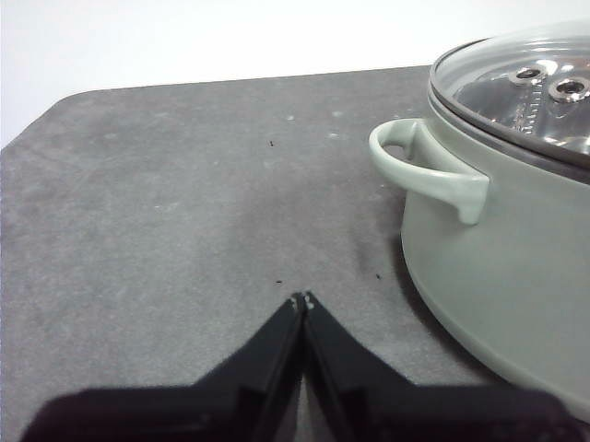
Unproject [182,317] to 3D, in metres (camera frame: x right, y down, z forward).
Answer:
(-0.081, 0.065, 0.285)

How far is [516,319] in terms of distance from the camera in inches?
7.56

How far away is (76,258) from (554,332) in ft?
1.098

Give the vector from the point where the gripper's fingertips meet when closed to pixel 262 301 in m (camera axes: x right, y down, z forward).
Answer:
(-0.028, 0.029, 0.161)

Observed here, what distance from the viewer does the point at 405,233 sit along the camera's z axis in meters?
0.275

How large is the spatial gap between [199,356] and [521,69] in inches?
11.04

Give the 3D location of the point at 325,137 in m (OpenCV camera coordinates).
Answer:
(0.029, -0.103, 0.514)

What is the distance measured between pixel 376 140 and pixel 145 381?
190mm

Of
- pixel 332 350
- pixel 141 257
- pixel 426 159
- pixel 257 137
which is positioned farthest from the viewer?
pixel 257 137

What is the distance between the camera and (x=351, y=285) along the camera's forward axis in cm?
30.1

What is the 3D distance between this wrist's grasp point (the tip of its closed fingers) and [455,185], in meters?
0.092

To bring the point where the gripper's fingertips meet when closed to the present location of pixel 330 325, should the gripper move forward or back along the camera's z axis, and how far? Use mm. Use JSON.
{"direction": "back", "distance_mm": 28}

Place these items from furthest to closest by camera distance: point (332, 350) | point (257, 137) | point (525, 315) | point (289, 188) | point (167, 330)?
1. point (257, 137)
2. point (289, 188)
3. point (167, 330)
4. point (525, 315)
5. point (332, 350)

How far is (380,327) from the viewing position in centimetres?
27.0

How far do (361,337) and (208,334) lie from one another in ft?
0.323

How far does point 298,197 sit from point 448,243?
207mm

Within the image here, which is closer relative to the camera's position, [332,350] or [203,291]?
[332,350]

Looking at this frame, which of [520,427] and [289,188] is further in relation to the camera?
[289,188]

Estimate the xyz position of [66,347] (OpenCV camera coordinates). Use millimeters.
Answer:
(-150, 81, 269)

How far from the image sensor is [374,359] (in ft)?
0.290

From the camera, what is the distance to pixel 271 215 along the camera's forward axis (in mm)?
380

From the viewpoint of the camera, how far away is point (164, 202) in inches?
16.14

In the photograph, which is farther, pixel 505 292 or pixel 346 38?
pixel 346 38

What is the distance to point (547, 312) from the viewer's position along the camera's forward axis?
178 millimetres

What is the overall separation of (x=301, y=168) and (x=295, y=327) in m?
0.358

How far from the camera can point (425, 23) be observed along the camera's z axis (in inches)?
28.25

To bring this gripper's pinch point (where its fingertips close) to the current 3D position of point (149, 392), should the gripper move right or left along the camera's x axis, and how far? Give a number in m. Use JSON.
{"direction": "left", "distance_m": 0.020}
